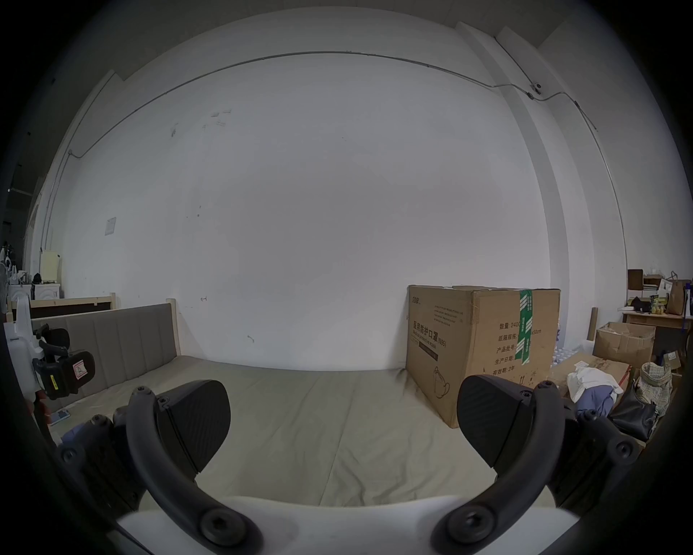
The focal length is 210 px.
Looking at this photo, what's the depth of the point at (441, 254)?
Its depth is about 115.5 cm.
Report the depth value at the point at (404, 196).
Estimated at 114.9 cm.
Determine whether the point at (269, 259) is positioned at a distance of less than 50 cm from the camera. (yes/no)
no
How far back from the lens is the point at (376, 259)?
Somewhere near 114.3 cm.
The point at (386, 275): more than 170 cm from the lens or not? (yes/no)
no
